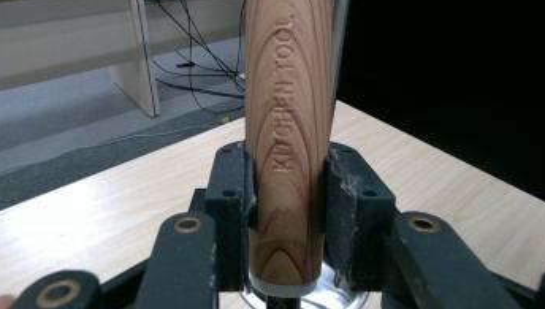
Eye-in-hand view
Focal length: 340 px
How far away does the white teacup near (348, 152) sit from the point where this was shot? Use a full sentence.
I can't answer that: there isn't a white teacup in the photo.

Camera distance of the surface at (439, 227)? Use a full sentence.
The range from the camera to the surface at (439, 227) is 73 millimetres.

From the camera, how far is the surface at (469, 190)? Use a full sentence.
In this image, the depth of the surface at (469, 190) is roughly 499 millimetres.

The handle near (289, 114) — depth? Use a full sentence.
The z-distance from the camera to the handle near (289, 114) is 93 millimetres.

